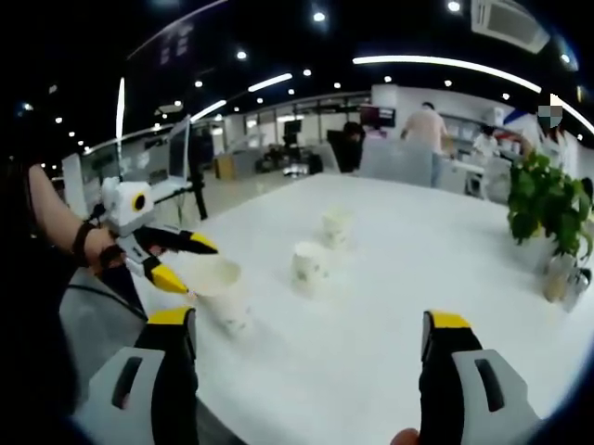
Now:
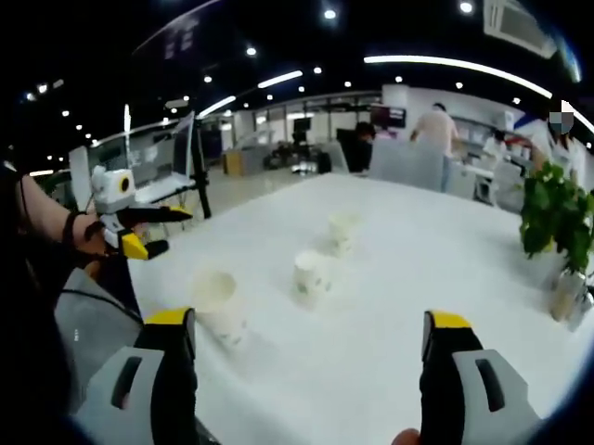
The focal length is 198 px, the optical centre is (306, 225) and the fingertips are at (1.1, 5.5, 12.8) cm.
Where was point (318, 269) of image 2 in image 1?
[316, 258]
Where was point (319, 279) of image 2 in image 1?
[317, 266]
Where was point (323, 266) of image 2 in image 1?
[319, 256]
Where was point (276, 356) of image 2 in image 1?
[277, 344]
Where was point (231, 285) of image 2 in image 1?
[235, 270]
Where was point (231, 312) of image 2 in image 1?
[235, 298]
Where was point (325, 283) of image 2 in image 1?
[323, 271]
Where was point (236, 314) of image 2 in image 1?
[240, 301]
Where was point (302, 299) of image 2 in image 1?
[301, 287]
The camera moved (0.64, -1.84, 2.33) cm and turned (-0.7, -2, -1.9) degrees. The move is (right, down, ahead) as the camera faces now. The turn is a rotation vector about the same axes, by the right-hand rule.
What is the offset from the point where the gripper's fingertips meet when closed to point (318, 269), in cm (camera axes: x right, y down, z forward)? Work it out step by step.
Same point in image 1: (316, 258)
Lens distortion: too large to triangulate
Estimated depth: about 27.9 cm
Right of the camera = (x - centre x) * depth / focal length = (318 - 306) * 27.9 / 198 = 1.7 cm
Down from the camera = (y - centre y) * depth / focal length = (269 - 225) * 27.9 / 198 = 6.2 cm
Offset = (right, down, depth) - fingertips = (1.7, 6.2, 27.9) - (1.1, 5.5, 12.8) = (0.6, 0.7, 15.1) cm
Between the fingers? no
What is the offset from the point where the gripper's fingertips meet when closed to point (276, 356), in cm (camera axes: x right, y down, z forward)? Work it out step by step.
Same point in image 1: (277, 344)
Lens distortion: too large to triangulate
Estimated depth: about 22.5 cm
Right of the camera: about -4.2 cm
Down from the camera: about 17.9 cm
Offset = (right, down, depth) - fingertips = (-4.2, 17.9, 22.5) - (1.1, 5.5, 12.8) = (-5.3, 12.4, 9.7) cm
Between the fingers? no
